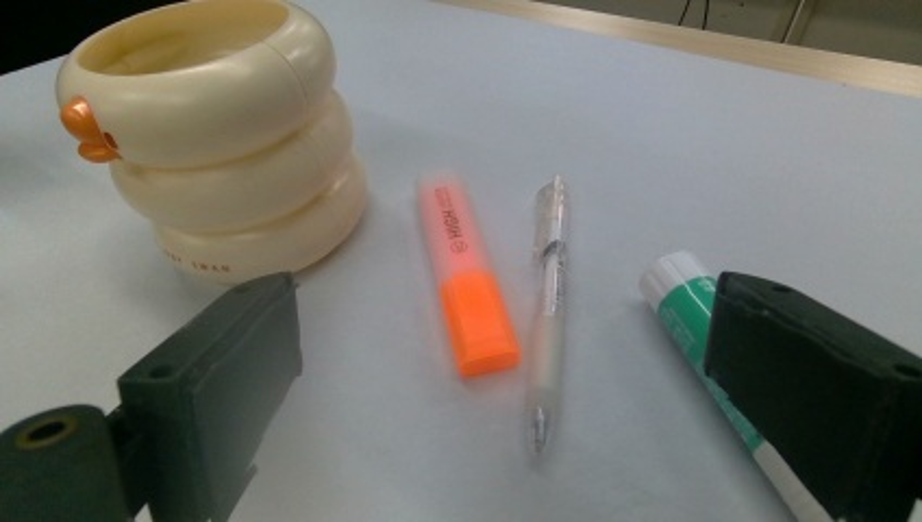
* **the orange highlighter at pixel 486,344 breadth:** 2.2 centimeters
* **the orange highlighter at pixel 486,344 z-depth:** 17.2 centimeters
